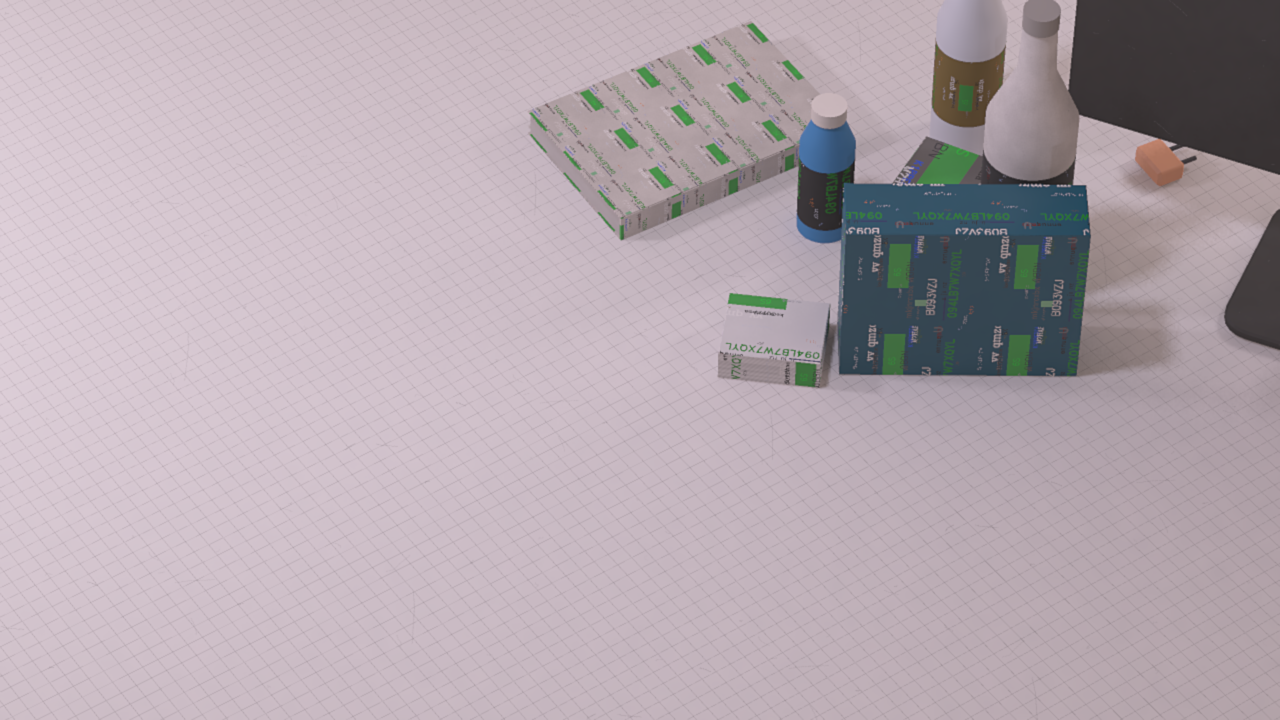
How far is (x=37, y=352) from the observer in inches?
147.86

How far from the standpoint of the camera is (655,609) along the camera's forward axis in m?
3.560

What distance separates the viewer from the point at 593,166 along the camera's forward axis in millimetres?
3877

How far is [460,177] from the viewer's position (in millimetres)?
3905

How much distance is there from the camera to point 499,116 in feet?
12.991

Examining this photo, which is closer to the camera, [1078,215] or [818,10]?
[1078,215]

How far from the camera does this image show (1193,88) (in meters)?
3.717

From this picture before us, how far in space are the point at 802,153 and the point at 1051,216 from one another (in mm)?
255

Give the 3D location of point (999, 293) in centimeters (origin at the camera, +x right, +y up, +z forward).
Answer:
(29.1, 5.4, 367.1)

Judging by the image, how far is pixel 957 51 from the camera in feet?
12.581

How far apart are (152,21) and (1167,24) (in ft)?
3.075

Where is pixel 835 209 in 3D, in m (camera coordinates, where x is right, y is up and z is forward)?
(0.165, 0.127, 3.822)

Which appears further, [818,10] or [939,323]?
[818,10]

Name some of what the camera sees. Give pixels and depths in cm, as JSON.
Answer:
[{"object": "book", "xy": [679, 129], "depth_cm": 391.0}]

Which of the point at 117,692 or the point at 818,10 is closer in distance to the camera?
the point at 117,692

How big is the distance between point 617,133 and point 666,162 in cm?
5.6

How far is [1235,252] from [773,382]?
42.5 centimetres

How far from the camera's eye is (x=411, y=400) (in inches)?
146.39
